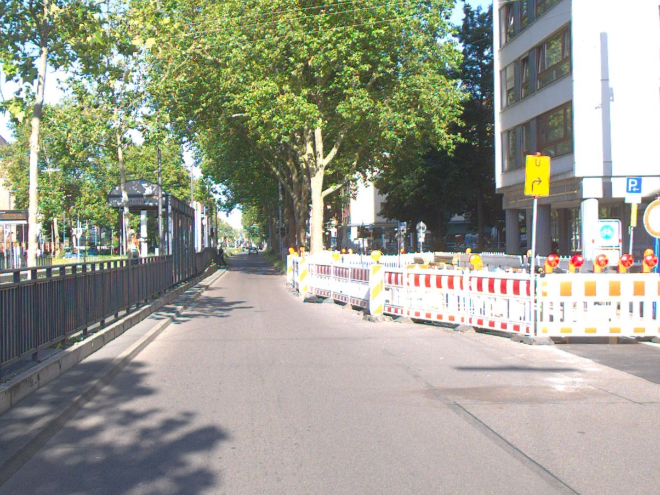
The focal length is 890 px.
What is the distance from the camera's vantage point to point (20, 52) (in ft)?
41.2

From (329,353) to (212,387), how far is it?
11.5ft

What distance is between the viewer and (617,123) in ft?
105

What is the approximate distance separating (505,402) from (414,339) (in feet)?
19.4

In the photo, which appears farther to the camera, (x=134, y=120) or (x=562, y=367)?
(x=134, y=120)

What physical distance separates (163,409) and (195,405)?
35cm

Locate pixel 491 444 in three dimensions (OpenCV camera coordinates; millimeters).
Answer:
(1269, 1481, 7101)

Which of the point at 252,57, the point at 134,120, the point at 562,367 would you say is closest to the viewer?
the point at 562,367

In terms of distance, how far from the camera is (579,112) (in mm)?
31941

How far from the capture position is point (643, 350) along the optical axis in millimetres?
13445

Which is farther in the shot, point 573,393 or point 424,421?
point 573,393

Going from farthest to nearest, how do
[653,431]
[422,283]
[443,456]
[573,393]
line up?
[422,283] → [573,393] → [653,431] → [443,456]

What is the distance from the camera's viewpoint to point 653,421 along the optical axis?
8155 millimetres

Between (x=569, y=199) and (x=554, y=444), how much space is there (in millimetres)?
30140

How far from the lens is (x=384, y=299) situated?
63.4 ft

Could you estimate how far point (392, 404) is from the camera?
877cm

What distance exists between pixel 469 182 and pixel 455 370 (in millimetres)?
51231

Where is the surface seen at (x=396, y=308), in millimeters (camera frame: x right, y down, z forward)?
(1430, 1272, 19419)

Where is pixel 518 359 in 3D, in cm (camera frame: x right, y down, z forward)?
(258, 147, 1237)

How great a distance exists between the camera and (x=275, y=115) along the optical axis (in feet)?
127

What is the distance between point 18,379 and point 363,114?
3877 cm

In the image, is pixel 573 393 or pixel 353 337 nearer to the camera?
pixel 573 393

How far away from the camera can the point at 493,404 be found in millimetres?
8821
